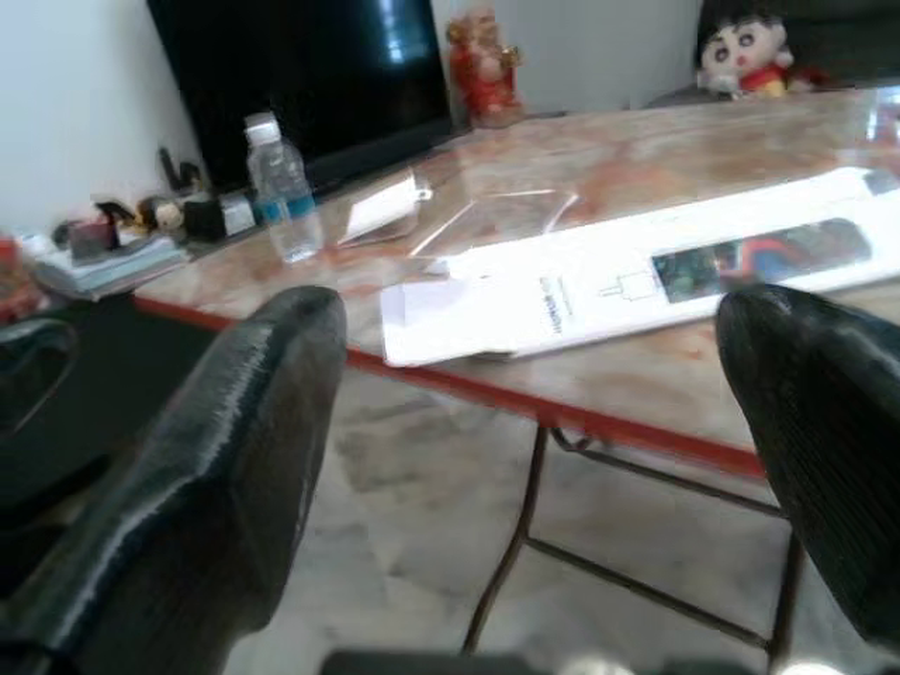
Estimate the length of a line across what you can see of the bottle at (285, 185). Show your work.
True span ≈ 4.8 cm
Endpoints: (257, 194), (305, 179)
Span in pixels = sqrt((305 - 257)^2 + (194 - 179)^2) = 50 px
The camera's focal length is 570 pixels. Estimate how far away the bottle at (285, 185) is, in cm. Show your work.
Depth = focal length * true span / span in pixels = 570 * 4.8 / 50 = 54.7 cm
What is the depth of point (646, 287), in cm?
31.6
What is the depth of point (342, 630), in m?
0.990
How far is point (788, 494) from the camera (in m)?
0.082
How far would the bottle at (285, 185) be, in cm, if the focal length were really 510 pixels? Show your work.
Depth = focal length * true span / span in pixels = 510 * 4.8 / 50 = 49.0 cm
